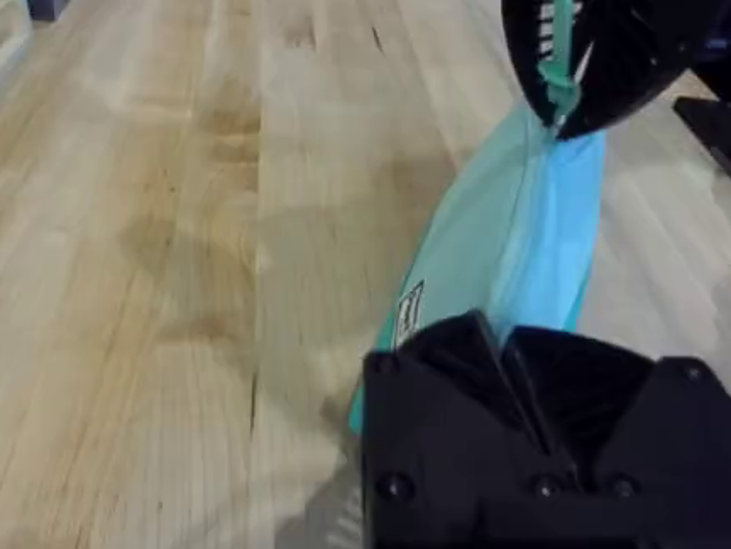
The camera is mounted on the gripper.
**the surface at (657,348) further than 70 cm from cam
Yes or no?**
no

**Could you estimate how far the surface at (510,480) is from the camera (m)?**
It's about 0.108 m away.

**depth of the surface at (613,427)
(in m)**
It's 0.119 m away.

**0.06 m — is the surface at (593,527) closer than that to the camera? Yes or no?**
no

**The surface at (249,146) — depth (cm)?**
Depth: 41.3 cm.

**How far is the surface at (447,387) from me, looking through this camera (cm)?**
It's roughly 13.1 cm from the lens.

